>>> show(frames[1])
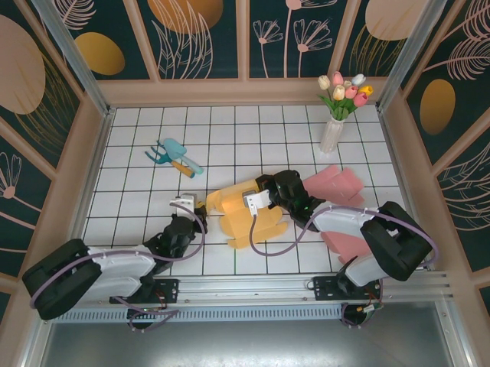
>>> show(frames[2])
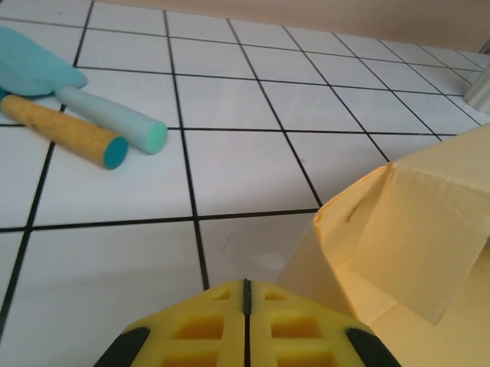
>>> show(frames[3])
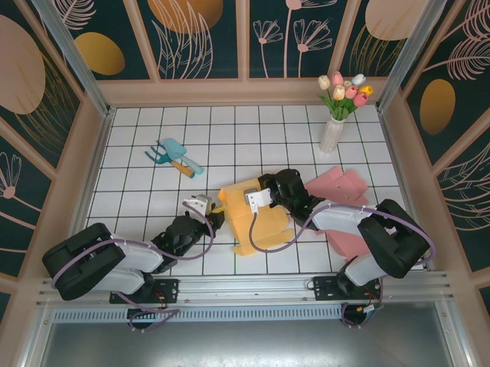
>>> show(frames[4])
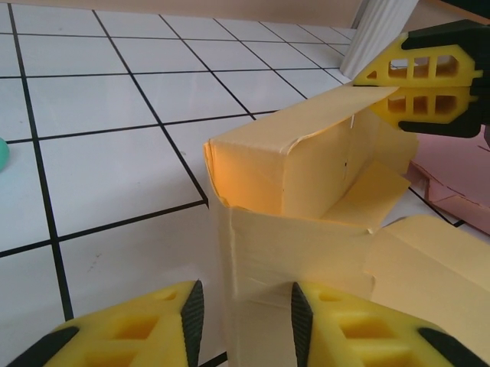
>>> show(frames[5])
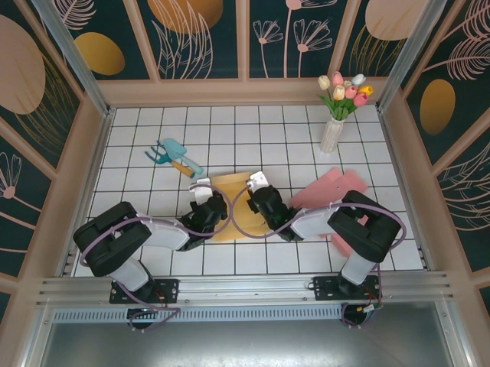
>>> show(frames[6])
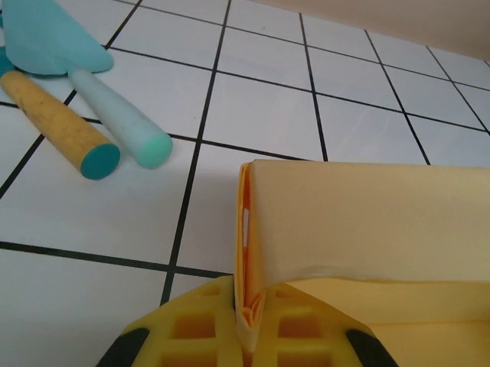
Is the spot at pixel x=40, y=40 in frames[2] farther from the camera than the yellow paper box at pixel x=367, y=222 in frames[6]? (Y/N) Y
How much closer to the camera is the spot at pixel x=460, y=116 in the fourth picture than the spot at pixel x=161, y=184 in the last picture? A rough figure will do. 0.04m
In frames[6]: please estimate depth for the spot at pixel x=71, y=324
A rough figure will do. 0.13m
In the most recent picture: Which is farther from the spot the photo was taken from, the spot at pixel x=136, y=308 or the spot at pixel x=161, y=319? The spot at pixel x=136, y=308
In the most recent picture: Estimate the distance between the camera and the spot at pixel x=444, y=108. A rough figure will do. 0.34m
